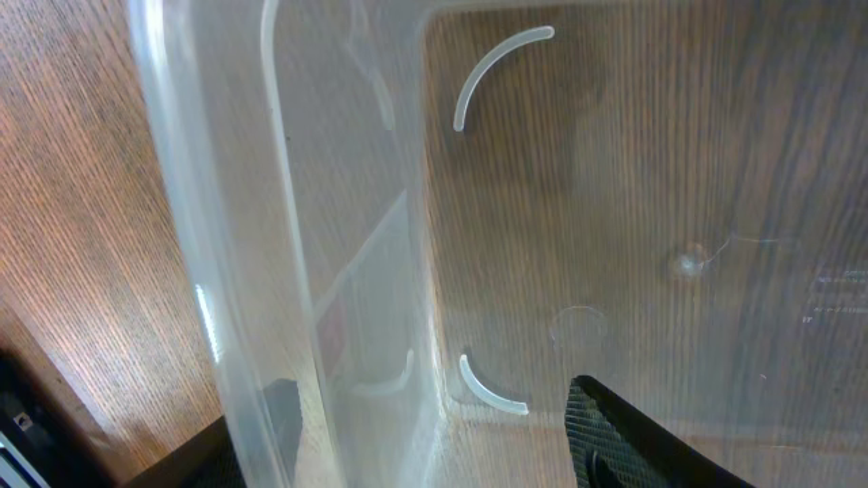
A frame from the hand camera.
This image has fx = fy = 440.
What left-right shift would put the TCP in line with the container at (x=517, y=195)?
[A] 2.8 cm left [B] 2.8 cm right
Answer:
B
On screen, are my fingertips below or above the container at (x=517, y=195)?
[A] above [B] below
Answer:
B
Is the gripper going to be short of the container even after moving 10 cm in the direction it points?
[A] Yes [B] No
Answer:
B
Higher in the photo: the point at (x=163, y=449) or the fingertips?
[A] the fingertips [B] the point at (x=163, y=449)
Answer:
A
